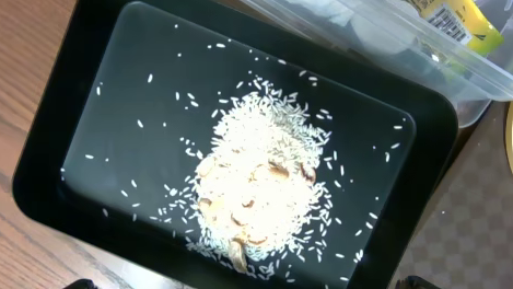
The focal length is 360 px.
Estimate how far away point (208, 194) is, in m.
0.279
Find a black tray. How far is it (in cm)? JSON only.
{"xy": [143, 22], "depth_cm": 27.5}
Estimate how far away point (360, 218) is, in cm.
28.1
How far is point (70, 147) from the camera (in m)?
0.284
